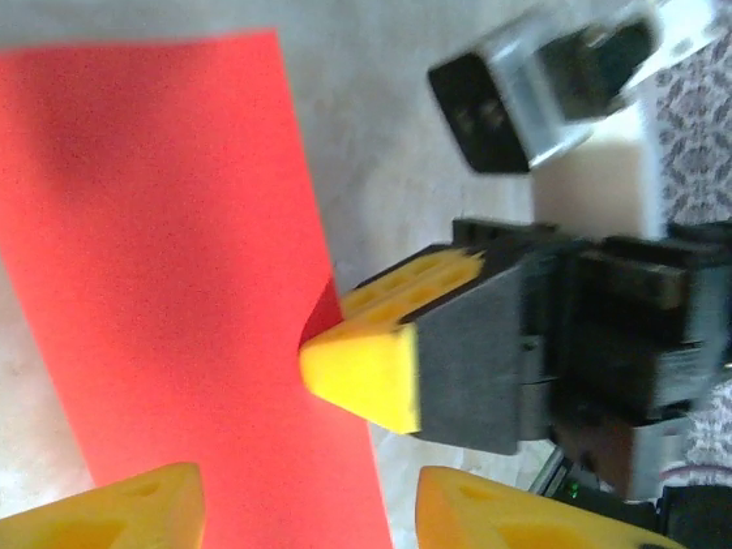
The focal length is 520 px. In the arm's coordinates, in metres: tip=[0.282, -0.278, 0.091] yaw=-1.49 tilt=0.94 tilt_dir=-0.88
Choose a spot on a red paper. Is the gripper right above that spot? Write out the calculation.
Red paper: pixel (138, 174)
Spot straight below the gripper: (123, 433)
Error right in the image ≈ -0.004 m
Error up in the image ≈ 0.068 m
Image right, in the arm's axes = (cos(yaw), sin(yaw)) = (cos(-1.49), sin(-1.49)) = (0.081, -0.997)
Image up, in the arm's axes = (-sin(yaw), cos(yaw)) = (0.997, 0.081)
Move = error right · image right + error up · image up = -0.004 · (0.081, -0.997) + 0.068 · (0.997, 0.081) = (0.067, 0.009) m
Goal = tip + move = (0.282, -0.278) + (0.067, 0.009) = (0.349, -0.269) m
Length of the move = √(0.067² + 0.009²) = 0.068 m
Lined up (within 0.02 m)? 0.068 ≥ 0.02, so no
